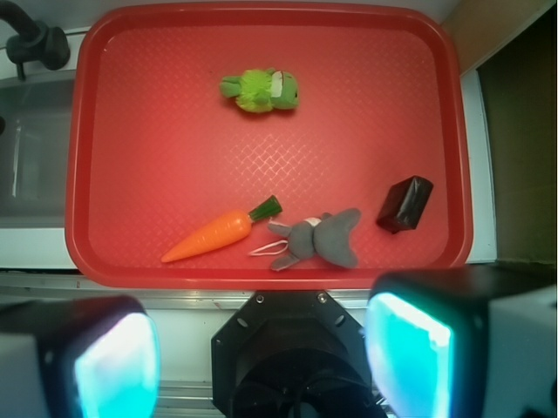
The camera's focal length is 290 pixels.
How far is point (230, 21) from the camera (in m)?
0.306
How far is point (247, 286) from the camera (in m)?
0.273
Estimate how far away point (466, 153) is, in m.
0.287
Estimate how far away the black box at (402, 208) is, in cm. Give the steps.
Actual size ≈ 5.9 cm
Edge pixels: (391, 233), (417, 176)
Apparent size = sqrt((417 - 391)^2 + (233 - 176)^2) = 63 px
Distance from the camera = focal length * actual size / apparent size = 290 * 5.9 / 63 = 27.2 cm
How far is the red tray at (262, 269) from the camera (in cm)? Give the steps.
Actual size ≈ 40.6 cm
Edge pixels: (70, 145), (466, 145)
Apparent size = 466 - 70 = 396 px
Distance from the camera = focal length * actual size / apparent size = 290 * 40.6 / 396 = 29.7 cm
